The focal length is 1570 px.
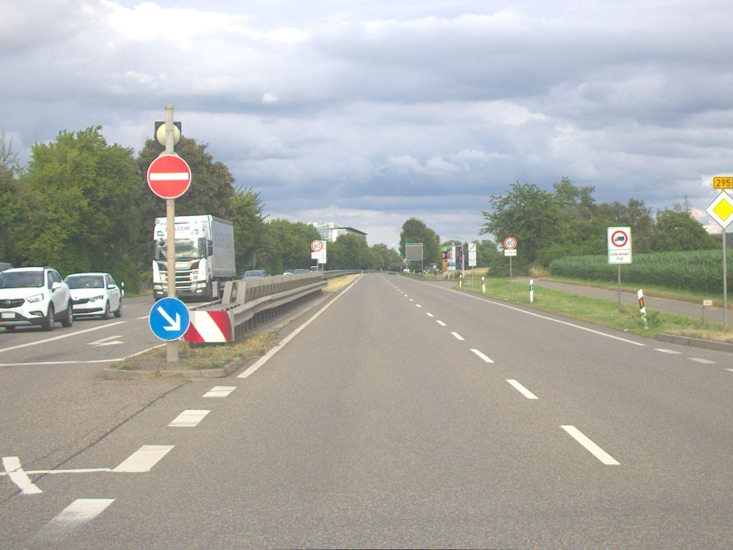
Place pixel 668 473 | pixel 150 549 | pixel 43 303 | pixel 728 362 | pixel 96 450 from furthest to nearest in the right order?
1. pixel 43 303
2. pixel 728 362
3. pixel 96 450
4. pixel 668 473
5. pixel 150 549

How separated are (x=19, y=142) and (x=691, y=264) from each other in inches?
1285

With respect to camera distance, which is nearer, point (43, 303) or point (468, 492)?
point (468, 492)

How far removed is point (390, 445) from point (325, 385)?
622 cm

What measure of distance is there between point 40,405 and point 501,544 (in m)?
9.58

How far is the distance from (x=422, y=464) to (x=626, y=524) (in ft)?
9.68

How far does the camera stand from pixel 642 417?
53.2ft

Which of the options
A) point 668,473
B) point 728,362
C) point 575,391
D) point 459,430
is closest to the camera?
point 668,473

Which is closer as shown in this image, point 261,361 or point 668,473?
point 668,473

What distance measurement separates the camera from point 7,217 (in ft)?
230

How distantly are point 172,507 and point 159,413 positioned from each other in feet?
19.9

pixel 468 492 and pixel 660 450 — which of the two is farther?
pixel 660 450

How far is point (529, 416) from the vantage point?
634 inches

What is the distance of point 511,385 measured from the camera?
66.5 feet

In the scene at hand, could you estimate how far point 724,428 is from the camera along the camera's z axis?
1520 centimetres

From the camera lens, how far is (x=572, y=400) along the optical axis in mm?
18220

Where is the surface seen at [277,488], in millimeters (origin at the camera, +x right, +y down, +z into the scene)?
(-619, 1476, 10921)

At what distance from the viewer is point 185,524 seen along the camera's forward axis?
9.53 meters

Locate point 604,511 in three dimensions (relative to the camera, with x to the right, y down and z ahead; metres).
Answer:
(1.51, 1.49, 9.95)

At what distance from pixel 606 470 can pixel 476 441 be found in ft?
6.90

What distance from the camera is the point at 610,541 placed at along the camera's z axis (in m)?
8.87

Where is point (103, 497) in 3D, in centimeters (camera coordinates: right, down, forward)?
(-175, 148, 1050)

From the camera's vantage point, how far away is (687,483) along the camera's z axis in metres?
11.3
